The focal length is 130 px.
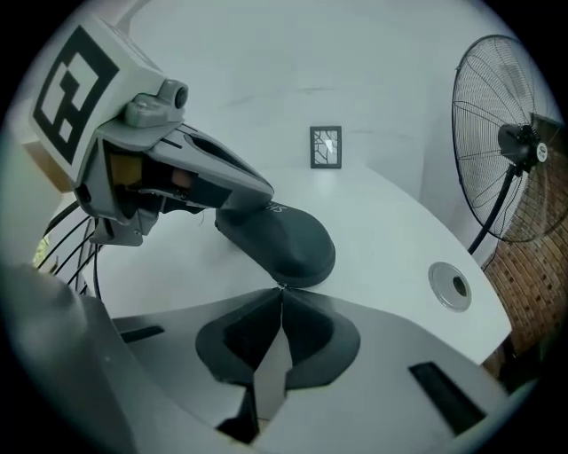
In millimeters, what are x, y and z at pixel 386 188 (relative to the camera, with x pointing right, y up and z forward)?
(267, 89, 289)

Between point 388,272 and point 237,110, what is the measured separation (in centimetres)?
64.0

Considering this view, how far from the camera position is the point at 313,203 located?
0.863 ft

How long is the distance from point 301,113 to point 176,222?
52.1 centimetres

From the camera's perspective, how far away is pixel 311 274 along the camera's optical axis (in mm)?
94

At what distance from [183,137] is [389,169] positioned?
65.3cm

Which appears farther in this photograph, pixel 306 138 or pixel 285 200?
pixel 306 138

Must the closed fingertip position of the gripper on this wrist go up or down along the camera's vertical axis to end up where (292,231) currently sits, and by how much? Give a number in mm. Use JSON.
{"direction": "up", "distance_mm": 46}

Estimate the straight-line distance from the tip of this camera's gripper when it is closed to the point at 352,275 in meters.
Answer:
0.09

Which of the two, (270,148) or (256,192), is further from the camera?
(270,148)

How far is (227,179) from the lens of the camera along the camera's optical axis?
0.262 ft

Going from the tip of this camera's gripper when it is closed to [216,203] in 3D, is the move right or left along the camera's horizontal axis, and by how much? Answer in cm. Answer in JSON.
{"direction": "left", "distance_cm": 3.9}

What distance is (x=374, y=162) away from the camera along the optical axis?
1.462ft

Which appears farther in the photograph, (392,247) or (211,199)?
(392,247)

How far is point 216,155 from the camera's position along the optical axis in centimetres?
10.9

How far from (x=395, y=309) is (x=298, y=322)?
0.09 meters

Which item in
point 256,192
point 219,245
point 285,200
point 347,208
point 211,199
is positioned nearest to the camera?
point 211,199

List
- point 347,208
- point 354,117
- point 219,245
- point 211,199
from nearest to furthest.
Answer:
point 211,199
point 219,245
point 347,208
point 354,117

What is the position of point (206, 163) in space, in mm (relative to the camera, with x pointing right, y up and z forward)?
(-46, 36, 71)

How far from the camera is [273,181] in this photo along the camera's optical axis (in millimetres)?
397

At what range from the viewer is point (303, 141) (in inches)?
17.83

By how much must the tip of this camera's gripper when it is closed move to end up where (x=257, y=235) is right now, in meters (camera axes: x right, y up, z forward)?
(-0.014, 0.042, 0.004)

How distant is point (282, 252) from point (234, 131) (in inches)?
22.29

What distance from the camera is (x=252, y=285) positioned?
137 mm

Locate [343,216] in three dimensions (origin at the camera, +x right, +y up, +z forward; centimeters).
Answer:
(10.2, 1.0, 21.7)

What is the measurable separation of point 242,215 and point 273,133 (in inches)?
18.45

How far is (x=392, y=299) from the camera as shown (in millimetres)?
97
